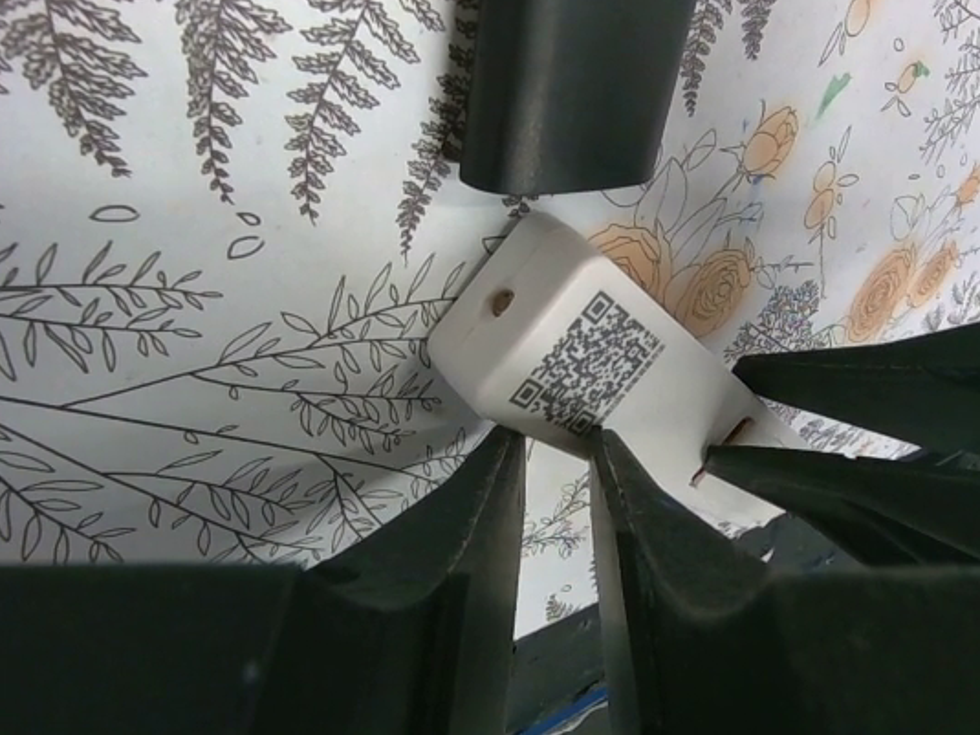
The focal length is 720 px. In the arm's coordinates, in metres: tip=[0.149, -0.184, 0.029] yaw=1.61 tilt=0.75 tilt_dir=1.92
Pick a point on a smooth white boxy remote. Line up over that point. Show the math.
Smooth white boxy remote: at (554, 347)
Going straight down, the gripper lands at: (556, 439)
Gap right in the image ≈ -0.005 m
Gap up in the image ≈ 0.030 m
Image right, in the arm's axes = (cos(yaw), sin(yaw)) = (cos(1.61), sin(1.61)) = (-0.039, 0.999)
Image up, in the arm's axes = (-sin(yaw), cos(yaw)) = (-0.999, -0.039)
Move = gap right × image right + gap up × image up = -0.005 × (-0.039, 0.999) + 0.030 × (-0.999, -0.039) = (-0.030, -0.006) m
New position = tip + move = (0.149, -0.184) + (-0.030, -0.006) = (0.119, -0.190) m
Distance to move = √((-0.030)² + (-0.006)²) = 0.031 m
Already lined up (within 0.02 m)? 0.031 ≥ 0.02, so no
